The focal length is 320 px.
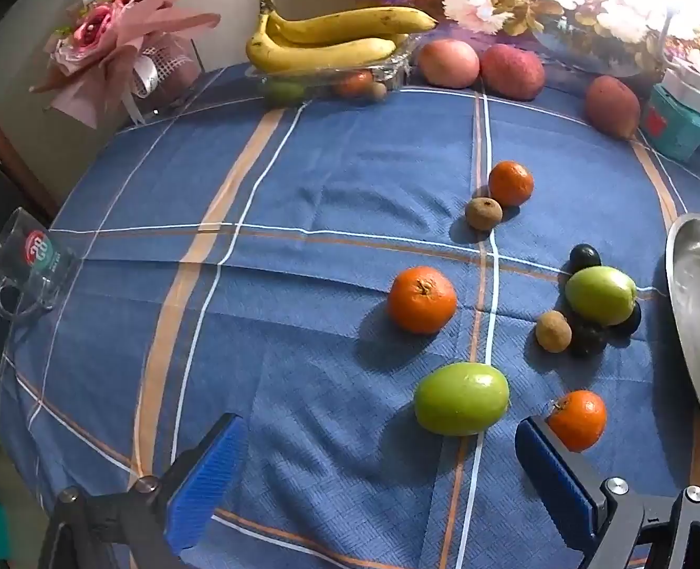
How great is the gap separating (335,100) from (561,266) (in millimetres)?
290

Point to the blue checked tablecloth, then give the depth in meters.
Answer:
(321, 204), 0.252 meters

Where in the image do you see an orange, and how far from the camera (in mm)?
[578, 420], 127 mm

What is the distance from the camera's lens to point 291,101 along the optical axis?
33.5 centimetres

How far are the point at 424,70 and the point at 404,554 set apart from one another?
17.52 inches

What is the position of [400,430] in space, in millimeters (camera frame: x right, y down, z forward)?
(28, 82, 167)

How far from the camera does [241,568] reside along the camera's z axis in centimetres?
13.5

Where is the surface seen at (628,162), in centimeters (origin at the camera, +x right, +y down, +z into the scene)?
(29.6, -14.7, 23.5)

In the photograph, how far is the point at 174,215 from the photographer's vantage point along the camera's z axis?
0.283 meters

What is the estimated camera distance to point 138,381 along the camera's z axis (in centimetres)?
20.8

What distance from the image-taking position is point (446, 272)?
0.684 ft

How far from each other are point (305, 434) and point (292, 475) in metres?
0.027

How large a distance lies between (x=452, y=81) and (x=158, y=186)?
35.5 centimetres

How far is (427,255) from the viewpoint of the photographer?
8.52 inches

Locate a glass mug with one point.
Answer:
(32, 272)

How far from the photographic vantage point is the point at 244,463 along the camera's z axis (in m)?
0.170

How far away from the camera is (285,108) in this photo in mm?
338

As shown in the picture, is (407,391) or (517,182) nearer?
(407,391)

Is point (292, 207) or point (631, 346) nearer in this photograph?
point (631, 346)

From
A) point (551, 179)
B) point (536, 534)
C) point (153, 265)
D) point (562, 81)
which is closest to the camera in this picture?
point (536, 534)

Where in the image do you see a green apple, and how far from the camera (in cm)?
[461,398], 14.1 cm
